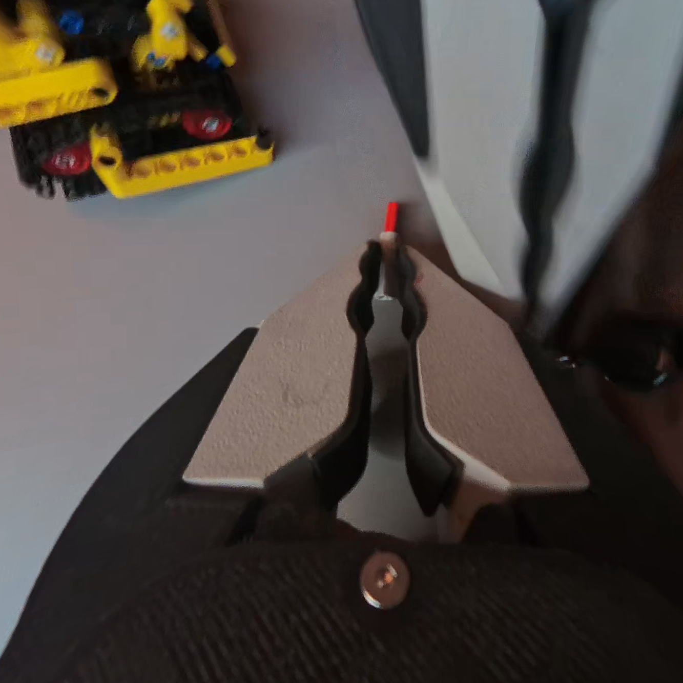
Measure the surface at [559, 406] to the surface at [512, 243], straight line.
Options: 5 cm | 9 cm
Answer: 5 cm
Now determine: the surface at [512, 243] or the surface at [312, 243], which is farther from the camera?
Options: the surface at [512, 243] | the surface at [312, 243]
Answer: the surface at [312, 243]
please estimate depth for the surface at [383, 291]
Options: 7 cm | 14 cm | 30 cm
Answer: 14 cm
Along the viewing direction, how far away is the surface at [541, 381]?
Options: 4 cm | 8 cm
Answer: 8 cm
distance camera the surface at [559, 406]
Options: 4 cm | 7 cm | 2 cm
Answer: 7 cm
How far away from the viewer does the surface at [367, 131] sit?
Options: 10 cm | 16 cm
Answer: 16 cm
